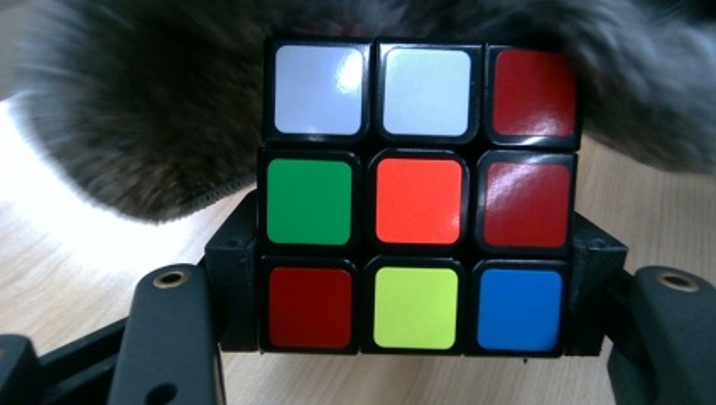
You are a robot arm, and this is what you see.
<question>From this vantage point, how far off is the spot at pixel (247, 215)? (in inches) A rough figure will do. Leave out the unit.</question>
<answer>3</answer>
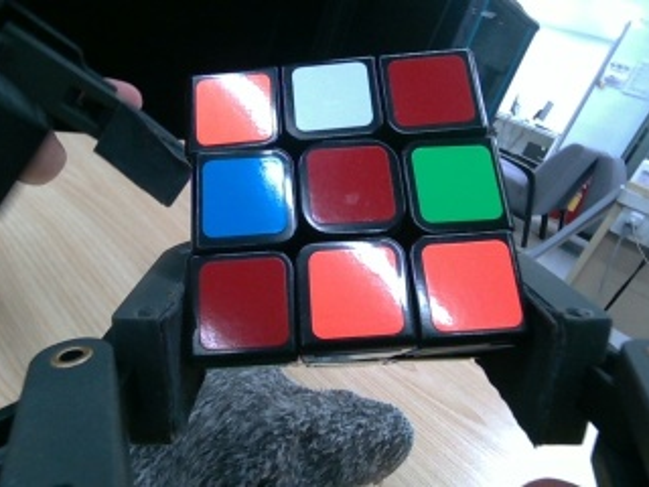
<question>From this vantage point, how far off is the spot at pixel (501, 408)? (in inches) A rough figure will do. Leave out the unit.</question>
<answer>11</answer>
